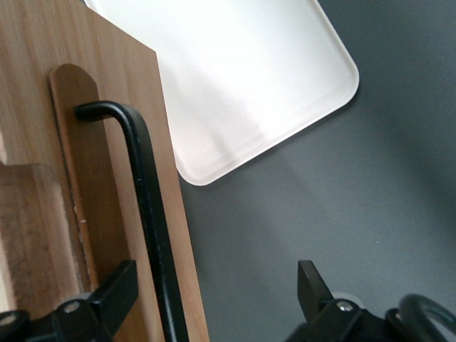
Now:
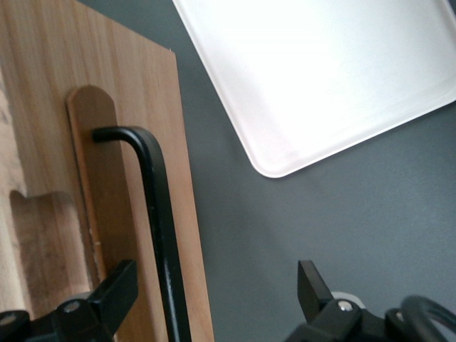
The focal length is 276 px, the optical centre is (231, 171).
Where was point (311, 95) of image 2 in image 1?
[228, 106]
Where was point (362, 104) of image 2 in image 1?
[272, 111]
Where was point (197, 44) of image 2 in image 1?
hidden
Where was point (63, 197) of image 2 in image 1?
moved
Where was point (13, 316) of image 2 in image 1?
on the gripper
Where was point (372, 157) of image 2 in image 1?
[286, 159]
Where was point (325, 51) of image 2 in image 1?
[236, 67]
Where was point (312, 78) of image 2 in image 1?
[227, 91]
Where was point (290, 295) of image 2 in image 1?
[229, 297]
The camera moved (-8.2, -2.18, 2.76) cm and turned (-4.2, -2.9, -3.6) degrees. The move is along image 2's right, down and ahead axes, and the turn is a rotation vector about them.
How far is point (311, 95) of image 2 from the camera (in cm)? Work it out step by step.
Same point in image 1: (228, 106)
Lens distortion: small
With the camera's turn undone = (228, 106) rotated by (4.2, 2.9, 3.6) degrees = (247, 85)
Parallax in x = 247 - 311 = -64 px
Pixels from centre = 247 - 231 = 16 px
Depth = (focal length * move right - pixels from centre * move ahead) / parallax = (276 * (-8.2) - 16 * 2.76) / (-64) = (-2263.2 - 44.16) / (-64) = -2307.36 / (-64) = 36.1 cm
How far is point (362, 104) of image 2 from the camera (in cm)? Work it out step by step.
Same point in image 1: (272, 111)
Lens distortion: small
With the camera's turn undone = (272, 111) rotated by (4.2, 2.9, 3.6) degrees = (292, 92)
Parallax in x = 292 - 362 = -70 px
Pixels from centre = 292 - 231 = 61 px
Depth = (focal length * move right - pixels from centre * move ahead) / parallax = (276 * (-8.2) - 61 * 2.76) / (-70) = (-2263.2 - 168.36) / (-70) = -2431.56 / (-70) = 34.7 cm
